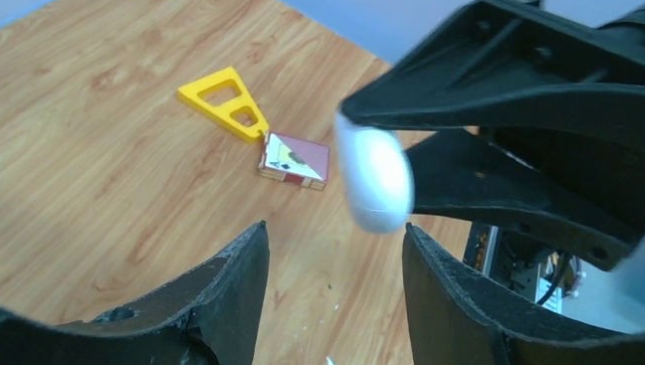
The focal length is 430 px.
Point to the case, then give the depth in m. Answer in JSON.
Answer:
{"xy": [375, 180], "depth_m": 0.153}

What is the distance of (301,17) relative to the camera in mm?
804

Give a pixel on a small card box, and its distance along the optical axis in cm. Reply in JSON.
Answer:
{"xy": [296, 159], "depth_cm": 58.8}

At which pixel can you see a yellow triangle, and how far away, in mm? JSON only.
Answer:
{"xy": [223, 102], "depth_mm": 629}

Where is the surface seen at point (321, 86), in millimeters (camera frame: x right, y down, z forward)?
(-2, -161, 717)

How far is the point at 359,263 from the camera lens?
554 mm

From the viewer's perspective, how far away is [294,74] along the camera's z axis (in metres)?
0.711

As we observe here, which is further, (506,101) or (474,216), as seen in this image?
(474,216)

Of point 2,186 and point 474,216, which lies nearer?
point 474,216

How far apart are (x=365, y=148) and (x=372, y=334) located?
1.306 feet

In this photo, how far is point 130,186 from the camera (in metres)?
0.519

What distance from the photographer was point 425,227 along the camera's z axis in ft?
2.029

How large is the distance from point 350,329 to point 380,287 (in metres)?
0.069

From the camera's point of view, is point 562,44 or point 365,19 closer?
point 562,44

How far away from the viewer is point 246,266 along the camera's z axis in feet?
0.364

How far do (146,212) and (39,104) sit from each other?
20.0cm

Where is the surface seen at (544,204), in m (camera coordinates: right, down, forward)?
(0.097, 0.010, 0.184)

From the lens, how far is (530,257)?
0.612 metres

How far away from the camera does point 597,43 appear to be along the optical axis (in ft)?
0.481

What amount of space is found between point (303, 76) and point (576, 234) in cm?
59.0
